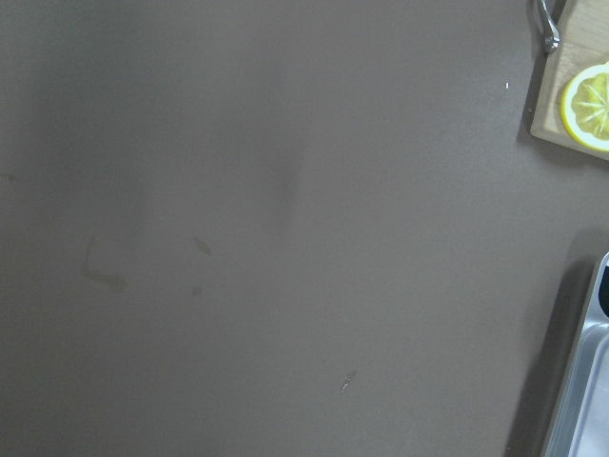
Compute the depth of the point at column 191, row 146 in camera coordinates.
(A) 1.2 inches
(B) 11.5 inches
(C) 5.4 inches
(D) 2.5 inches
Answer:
(B)
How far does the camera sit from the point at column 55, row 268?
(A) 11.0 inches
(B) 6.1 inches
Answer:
(A)
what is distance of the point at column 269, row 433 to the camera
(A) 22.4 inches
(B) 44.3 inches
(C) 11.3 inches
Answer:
(C)
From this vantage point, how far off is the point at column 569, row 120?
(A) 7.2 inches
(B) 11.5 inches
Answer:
(B)
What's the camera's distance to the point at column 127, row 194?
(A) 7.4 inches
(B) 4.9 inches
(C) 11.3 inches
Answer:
(C)
